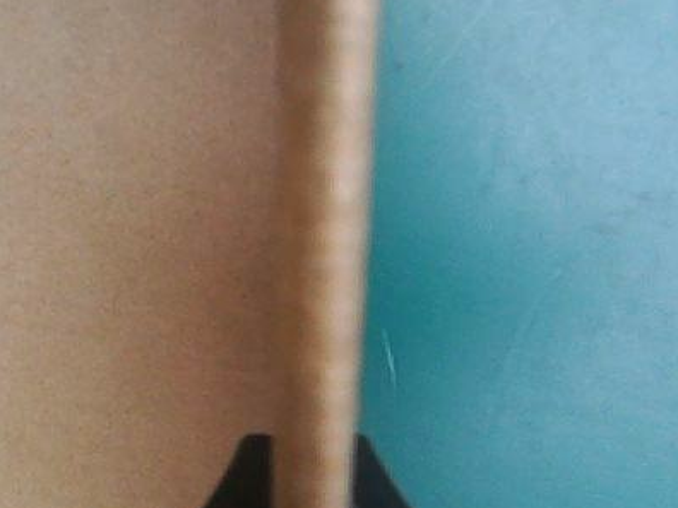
What's the as-the-crow-flies distance from the spot at pixel (605, 399) to the spot at pixel (420, 318)? Report lengths in cm.
3.9

Distance from the spot at pixel (603, 257) to the spot at pixel (600, 274)? Report lengths in cm.
0.3

What's the z-distance of the spot at pixel (600, 274) from the camera? Report lengths in cm.
16.3

What's the depth of the spot at pixel (420, 318) in this frame? Report lengths in cm.
16.6

